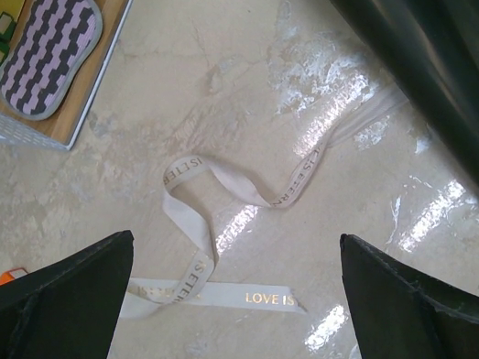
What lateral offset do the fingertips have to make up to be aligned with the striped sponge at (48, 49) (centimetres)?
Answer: left 21.5
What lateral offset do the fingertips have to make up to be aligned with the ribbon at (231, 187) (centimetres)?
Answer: left 1.5
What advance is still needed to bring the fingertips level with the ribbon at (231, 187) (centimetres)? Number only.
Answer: 16.2
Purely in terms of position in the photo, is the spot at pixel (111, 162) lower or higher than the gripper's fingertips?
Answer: higher
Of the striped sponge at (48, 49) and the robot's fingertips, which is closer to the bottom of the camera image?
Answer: the robot's fingertips
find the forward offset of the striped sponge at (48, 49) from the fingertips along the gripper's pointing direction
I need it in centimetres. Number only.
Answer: 28.2
